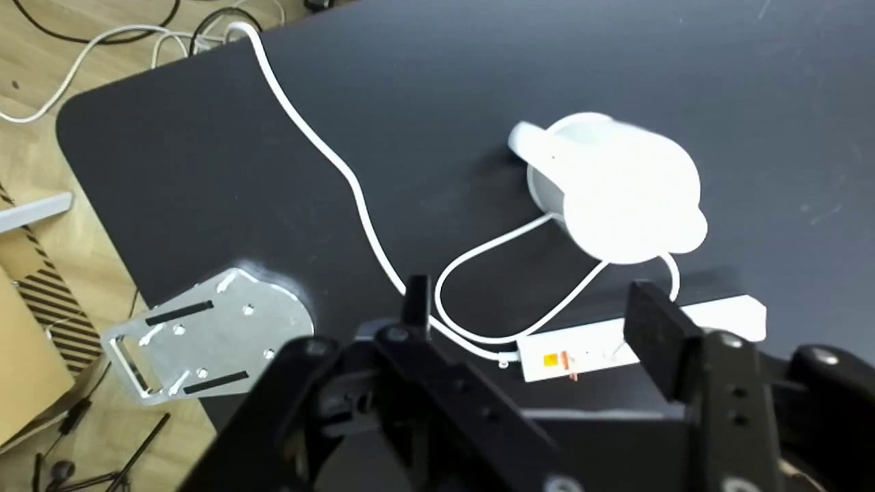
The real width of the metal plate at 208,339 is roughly 16.1 cm.
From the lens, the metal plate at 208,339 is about 67.9 cm away.
